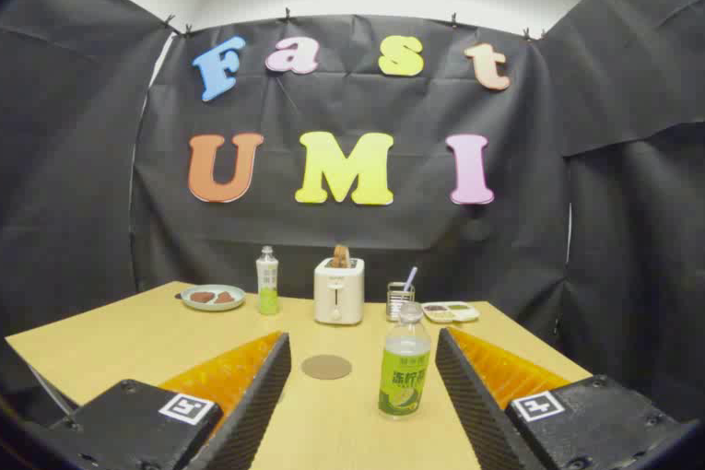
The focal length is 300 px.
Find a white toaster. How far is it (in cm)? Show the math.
Location: (338, 280)
Endpoints: (314, 291), (363, 291)
Size in pixels = 363 − 314 = 49 px
True size ≈ 12.1 cm
Distance = focal length × true size / size in pixels = 300 × 12.1 / 49 = 74.1 cm
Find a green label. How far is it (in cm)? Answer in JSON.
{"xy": [404, 368], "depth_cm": 31.1}
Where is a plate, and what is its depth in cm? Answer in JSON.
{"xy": [215, 289], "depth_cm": 83.5}
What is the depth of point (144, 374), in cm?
30.9
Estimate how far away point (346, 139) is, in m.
1.023
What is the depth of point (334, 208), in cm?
99.5
